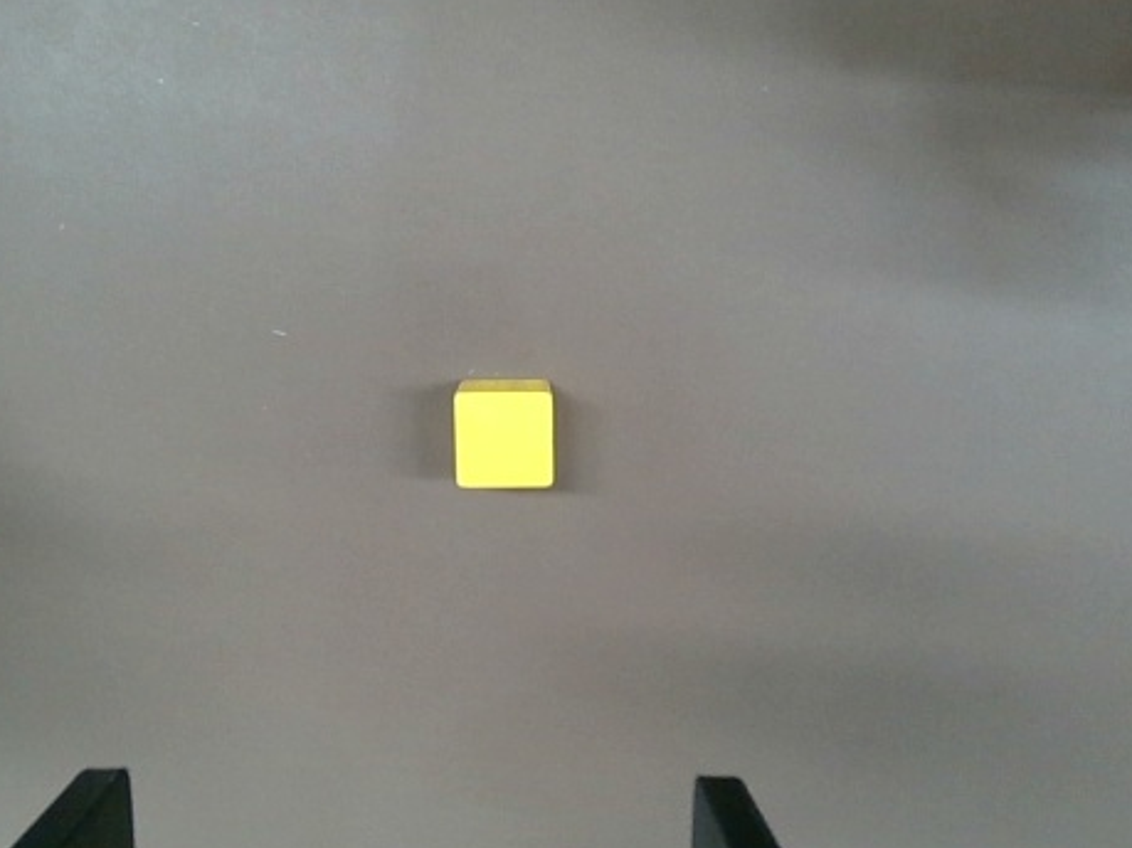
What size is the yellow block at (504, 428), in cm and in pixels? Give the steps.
Actual size ≈ 5.4 cm
Edges: (504, 380), (504, 486)
Apparent size = 486 − 380 = 106 px
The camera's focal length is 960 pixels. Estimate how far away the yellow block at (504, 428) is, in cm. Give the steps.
Depth = focal length × actual size ÷ apparent size = 960 × 5.4 ÷ 106 = 48.9 cm
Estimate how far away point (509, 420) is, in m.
0.48
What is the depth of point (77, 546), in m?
0.56
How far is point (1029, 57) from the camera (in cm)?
48.5
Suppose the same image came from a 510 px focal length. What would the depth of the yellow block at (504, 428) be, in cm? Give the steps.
Depth = focal length × actual size ÷ apparent size = 510 × 5.4 ÷ 106 = 26.0 cm
